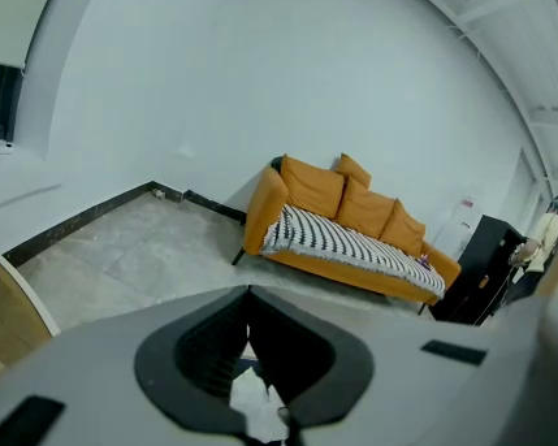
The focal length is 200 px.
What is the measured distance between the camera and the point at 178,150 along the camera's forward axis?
1308 millimetres

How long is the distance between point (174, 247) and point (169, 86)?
0.979m

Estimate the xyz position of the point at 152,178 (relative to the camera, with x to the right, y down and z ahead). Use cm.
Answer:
(-97.4, -32.6, 130.4)

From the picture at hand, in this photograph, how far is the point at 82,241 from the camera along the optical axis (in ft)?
2.104

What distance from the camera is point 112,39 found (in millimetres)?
355

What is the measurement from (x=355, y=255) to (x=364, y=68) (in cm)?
142.2

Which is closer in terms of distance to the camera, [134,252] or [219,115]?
[134,252]

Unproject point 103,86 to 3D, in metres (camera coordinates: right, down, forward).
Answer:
(-0.650, -0.501, 0.449)

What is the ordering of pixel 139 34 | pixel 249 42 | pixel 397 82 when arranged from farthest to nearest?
pixel 397 82 > pixel 249 42 > pixel 139 34

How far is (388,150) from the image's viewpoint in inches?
61.64

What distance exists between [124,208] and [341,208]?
1510 mm

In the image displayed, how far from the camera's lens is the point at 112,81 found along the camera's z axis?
477 mm

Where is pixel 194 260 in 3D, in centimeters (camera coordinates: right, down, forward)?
(-43.8, 20.9, 97.9)

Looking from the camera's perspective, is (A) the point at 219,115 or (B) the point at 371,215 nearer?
(A) the point at 219,115

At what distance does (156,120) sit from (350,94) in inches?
56.44

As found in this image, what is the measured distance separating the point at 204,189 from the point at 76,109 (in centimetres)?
110.9

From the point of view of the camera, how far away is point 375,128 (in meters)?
1.468

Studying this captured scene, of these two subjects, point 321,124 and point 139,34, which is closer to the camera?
point 139,34

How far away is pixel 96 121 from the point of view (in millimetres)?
514

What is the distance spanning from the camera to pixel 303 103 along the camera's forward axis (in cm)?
131.0

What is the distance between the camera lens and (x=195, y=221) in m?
1.321

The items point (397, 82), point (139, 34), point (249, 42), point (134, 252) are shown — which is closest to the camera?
point (139, 34)

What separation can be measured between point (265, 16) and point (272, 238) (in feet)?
5.171
